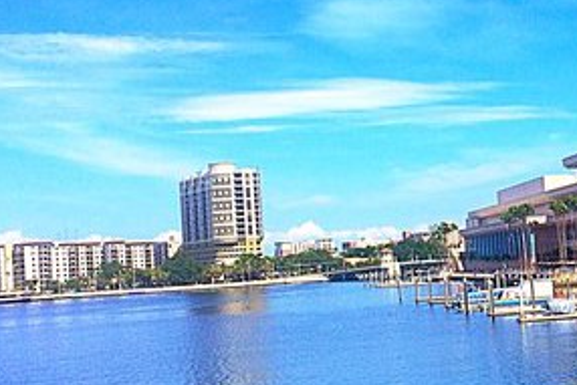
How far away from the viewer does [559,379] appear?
44.5m

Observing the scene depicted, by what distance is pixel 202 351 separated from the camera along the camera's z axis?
76953 mm

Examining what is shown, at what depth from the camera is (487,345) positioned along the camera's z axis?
208ft

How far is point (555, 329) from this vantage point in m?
70.2
